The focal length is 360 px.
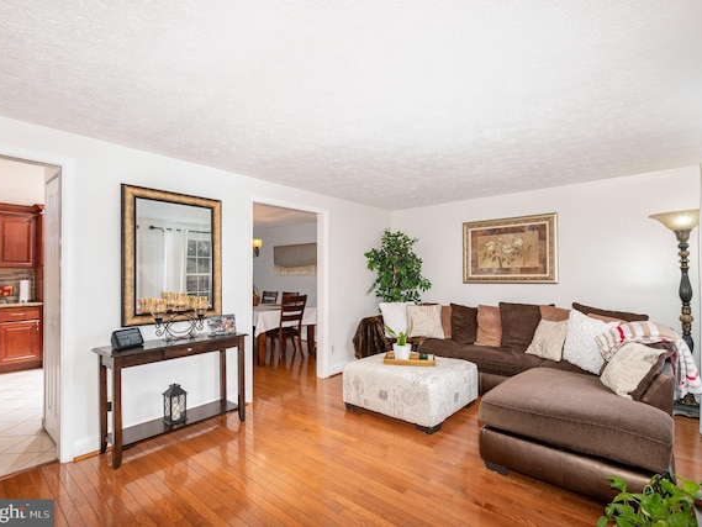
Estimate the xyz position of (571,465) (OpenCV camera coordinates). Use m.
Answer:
(1.26, 1.16, 1.99)

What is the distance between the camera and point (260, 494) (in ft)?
7.09

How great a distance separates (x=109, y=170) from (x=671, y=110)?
156 inches

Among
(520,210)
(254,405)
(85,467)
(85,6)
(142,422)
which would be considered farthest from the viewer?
(520,210)

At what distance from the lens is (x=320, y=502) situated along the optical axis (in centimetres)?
206

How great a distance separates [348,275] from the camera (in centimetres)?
498

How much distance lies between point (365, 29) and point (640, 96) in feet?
5.59

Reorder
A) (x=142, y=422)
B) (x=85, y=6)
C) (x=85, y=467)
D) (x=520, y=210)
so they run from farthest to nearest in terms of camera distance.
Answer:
(x=520, y=210)
(x=142, y=422)
(x=85, y=467)
(x=85, y=6)

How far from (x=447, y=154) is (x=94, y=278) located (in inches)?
116

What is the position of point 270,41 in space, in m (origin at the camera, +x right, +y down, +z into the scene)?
(-0.35, -0.97, 1.57)

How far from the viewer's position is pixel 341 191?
4.42 meters

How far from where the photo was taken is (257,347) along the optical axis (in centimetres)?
538

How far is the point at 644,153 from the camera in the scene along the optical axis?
117 inches

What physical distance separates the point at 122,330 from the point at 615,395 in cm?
345

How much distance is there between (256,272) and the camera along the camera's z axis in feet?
28.5

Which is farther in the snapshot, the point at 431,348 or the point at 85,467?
the point at 431,348

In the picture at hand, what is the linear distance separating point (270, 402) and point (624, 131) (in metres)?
3.87

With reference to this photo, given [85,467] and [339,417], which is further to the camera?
[339,417]

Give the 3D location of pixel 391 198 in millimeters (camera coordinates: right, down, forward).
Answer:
(554, -876, 4768)

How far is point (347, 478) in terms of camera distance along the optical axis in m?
2.31

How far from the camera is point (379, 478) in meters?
2.30

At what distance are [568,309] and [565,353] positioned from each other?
81cm

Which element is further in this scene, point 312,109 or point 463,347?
point 463,347
